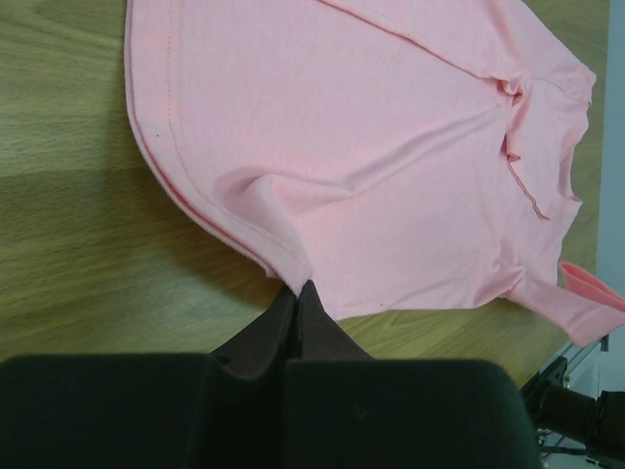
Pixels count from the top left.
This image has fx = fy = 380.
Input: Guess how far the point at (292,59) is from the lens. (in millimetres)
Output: around 233 millimetres
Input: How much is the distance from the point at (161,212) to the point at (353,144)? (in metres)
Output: around 0.142 metres
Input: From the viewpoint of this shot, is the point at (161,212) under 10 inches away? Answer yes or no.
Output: yes
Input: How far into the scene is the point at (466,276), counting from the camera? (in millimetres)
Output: around 381 millimetres
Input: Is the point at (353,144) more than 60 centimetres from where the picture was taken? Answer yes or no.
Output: no
